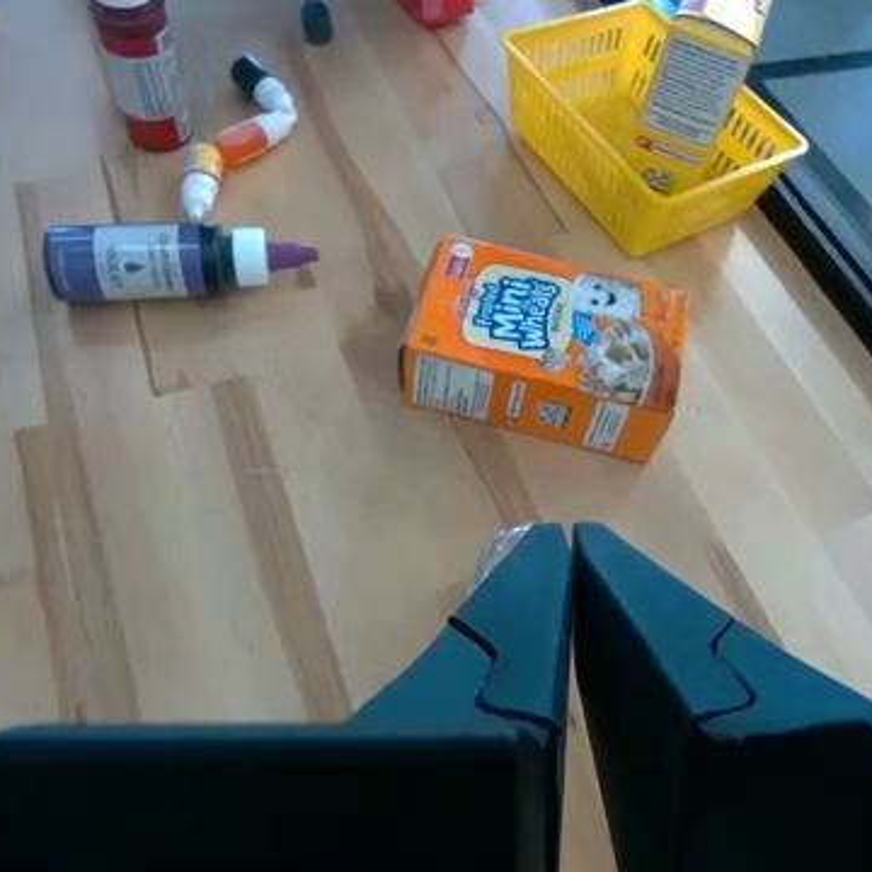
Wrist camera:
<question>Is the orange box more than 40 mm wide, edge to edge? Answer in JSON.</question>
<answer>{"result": true}</answer>
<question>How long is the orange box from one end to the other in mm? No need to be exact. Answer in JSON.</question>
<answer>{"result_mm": 120}</answer>
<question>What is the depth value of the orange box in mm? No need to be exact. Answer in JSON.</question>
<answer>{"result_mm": 345}</answer>
